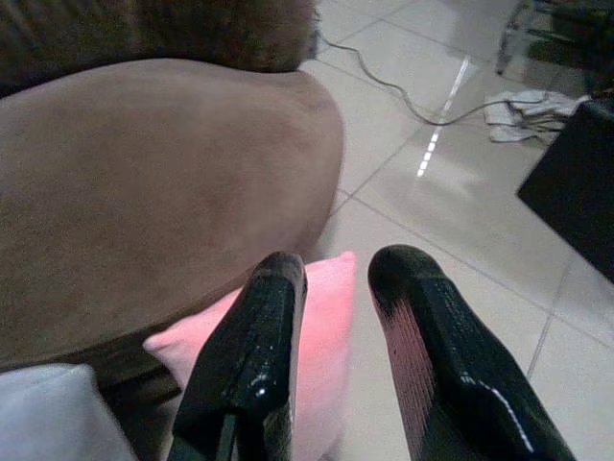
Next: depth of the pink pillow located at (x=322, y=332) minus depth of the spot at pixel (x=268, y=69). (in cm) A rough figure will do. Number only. -25
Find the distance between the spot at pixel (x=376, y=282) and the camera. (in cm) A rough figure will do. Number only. 10
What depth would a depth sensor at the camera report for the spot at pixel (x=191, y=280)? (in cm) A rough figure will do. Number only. 46
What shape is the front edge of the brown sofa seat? The front edge of the sofa seat is curved and rounded.
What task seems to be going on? The gripper seems to be reaching for a pillow on the floor beside the sofa.
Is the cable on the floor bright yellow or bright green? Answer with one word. Neither
